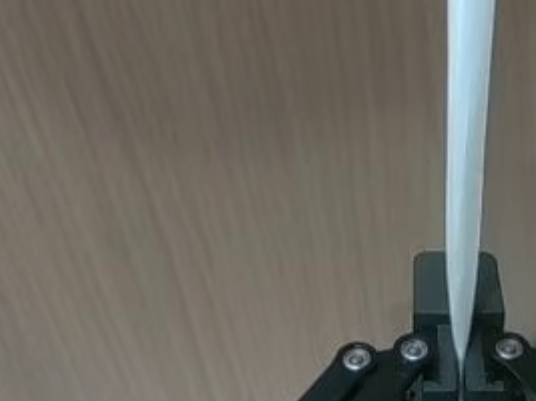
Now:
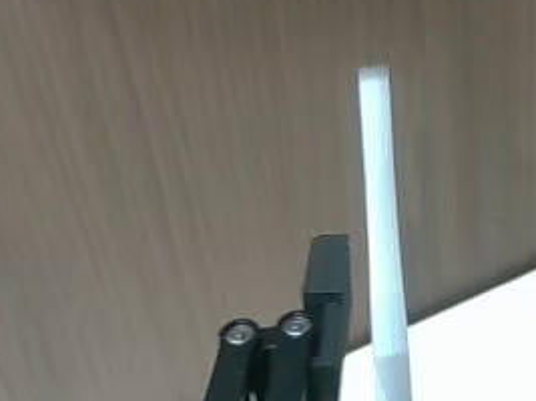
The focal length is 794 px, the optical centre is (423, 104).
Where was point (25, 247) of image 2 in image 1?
[53, 373]
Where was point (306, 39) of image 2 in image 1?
[322, 145]
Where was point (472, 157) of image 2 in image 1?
[494, 240]
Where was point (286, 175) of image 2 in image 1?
[309, 277]
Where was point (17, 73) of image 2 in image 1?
[38, 208]
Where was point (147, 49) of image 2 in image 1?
[165, 171]
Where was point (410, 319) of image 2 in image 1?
out of view
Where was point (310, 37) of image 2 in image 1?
[325, 142]
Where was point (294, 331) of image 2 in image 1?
on the gripper
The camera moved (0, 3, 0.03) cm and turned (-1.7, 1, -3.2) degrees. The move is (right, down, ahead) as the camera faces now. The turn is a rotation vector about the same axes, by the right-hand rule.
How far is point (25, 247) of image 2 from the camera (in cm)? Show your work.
In image 1: (53, 373)
Lens distortion: small
Without the rotation = (53, 373) rotated by (1.7, -1, 3.2) degrees = (26, 328)
Disparity in y = 328 - 247 = 81 px
Pixels from centre = 328 - 104 = 224 px
Depth = (focal length * move down - pixels from centre * move ahead) / disparity = (794 * 3 - 224 * 0.03) / 81 = (2382 - 6.72) / 81 = 2375.28 / 81 = 29.3 cm
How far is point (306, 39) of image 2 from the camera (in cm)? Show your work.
In image 1: (322, 145)
Lens distortion: small
Without the rotation = (322, 145) rotated by (1.7, -1, 3.2) degrees = (307, 115)
Disparity in y = 115 - 39 = 76 px
Pixels from centre = 115 - 104 = 11 px
Depth = (focal length * move down - pixels from centre * move ahead) / disparity = (794 * 3 - 11 * 0.03) / 76 = (2382 - 0.33) / 76 = 2381.67 / 76 = 31.3 cm
